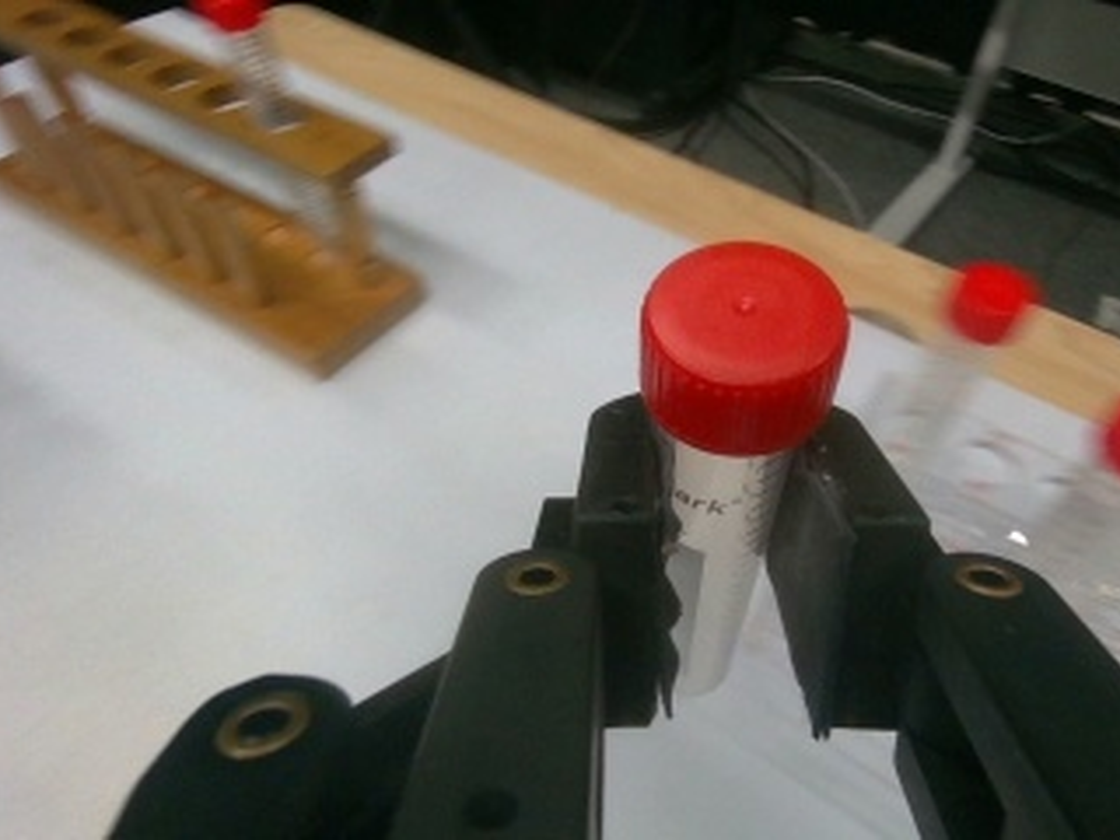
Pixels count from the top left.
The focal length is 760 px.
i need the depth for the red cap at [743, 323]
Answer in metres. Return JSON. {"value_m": 0.068}
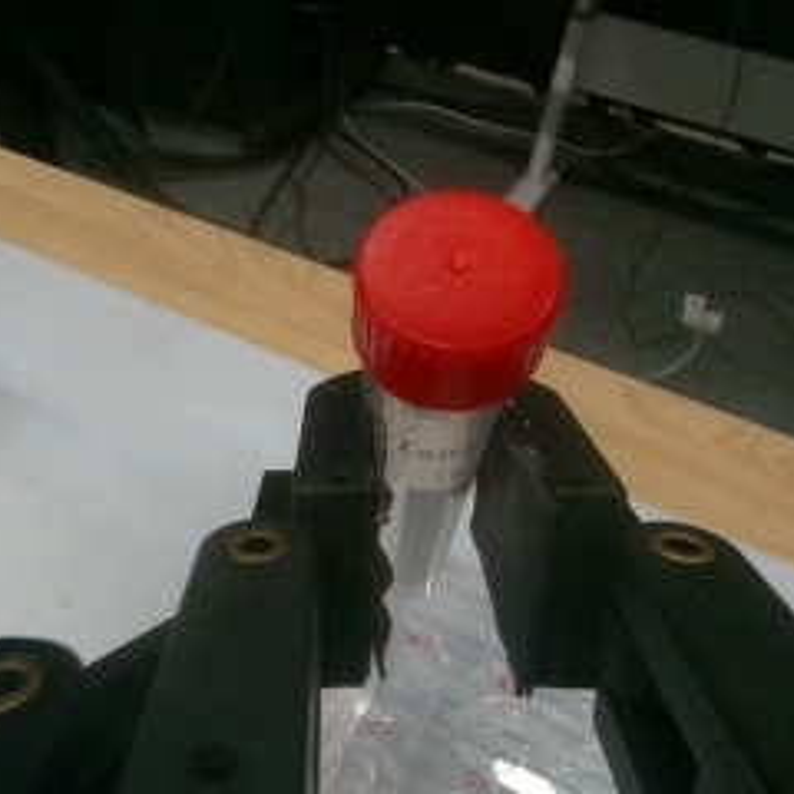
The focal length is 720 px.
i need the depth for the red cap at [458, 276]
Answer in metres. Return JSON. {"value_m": 0.059}
